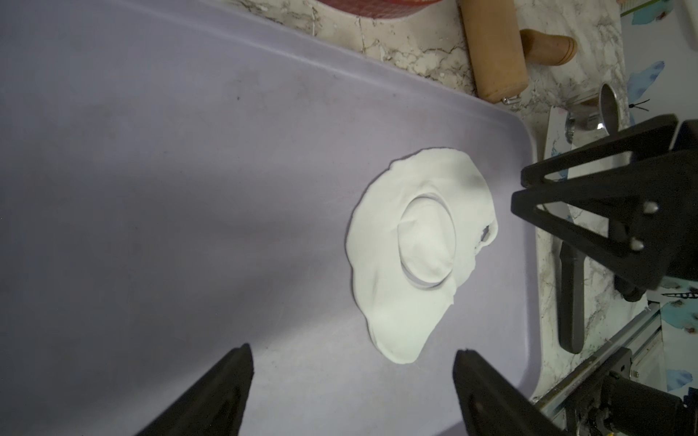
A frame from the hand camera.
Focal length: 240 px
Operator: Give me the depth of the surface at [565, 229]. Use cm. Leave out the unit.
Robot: 15.1
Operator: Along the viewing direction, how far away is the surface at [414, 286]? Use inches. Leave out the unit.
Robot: 7.4
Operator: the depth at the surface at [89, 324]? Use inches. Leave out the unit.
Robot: 4.1
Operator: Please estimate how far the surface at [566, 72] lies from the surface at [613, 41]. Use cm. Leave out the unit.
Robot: 21.8
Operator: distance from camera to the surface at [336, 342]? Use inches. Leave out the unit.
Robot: 6.2
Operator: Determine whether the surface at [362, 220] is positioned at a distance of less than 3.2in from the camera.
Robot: no
